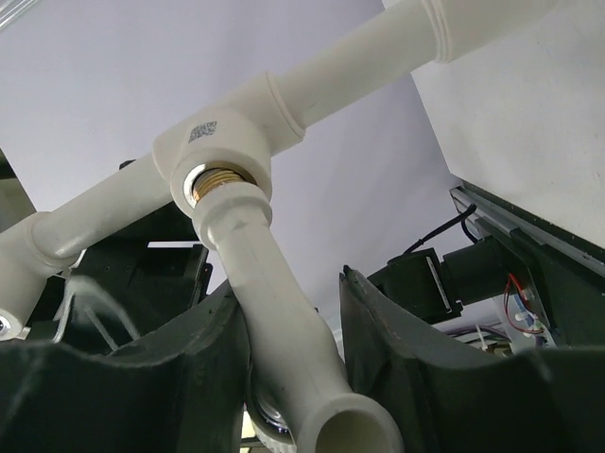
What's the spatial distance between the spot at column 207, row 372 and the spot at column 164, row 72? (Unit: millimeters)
802 millimeters
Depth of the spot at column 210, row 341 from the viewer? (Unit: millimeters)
74 millimeters
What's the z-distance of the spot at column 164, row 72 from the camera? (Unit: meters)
0.745 meters
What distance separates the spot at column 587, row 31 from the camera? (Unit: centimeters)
13.9 centimeters
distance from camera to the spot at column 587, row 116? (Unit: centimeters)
15.9 centimeters
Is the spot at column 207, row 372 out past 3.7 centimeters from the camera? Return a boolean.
True
